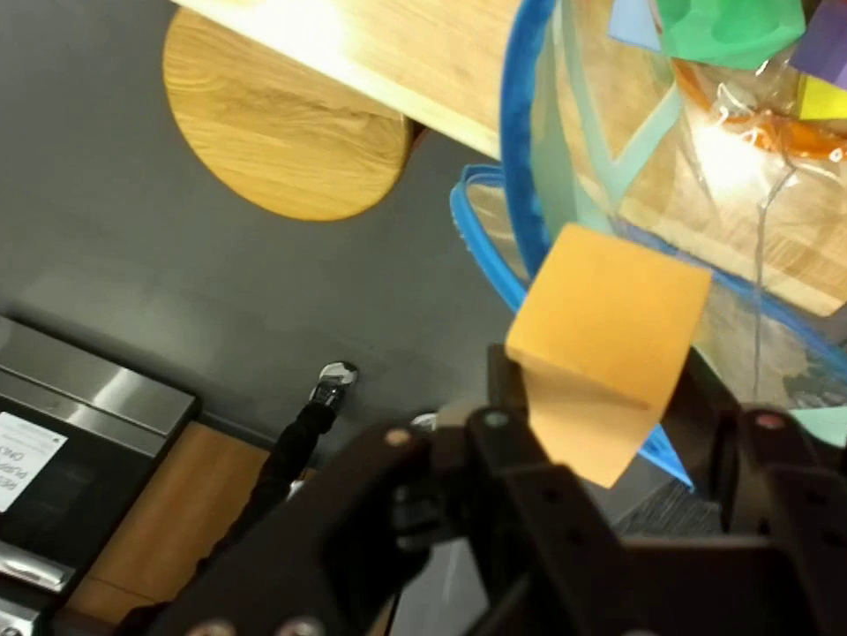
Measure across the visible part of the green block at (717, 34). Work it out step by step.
Physical size ≈ 7.1 cm
Endpoints: (662, 34), (802, 34)
Apparent size = 802 − 662 = 140 px
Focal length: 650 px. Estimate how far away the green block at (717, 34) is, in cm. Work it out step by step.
Depth = focal length × physical size / apparent size = 650 × 7.1 / 140 = 33.0 cm
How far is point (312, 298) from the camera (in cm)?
201.2
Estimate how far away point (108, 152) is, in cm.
181.8
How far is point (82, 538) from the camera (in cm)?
191.4
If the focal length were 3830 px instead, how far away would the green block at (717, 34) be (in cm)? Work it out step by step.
Depth = focal length × physical size / apparent size = 3830 × 7.1 / 140 = 194.2 cm
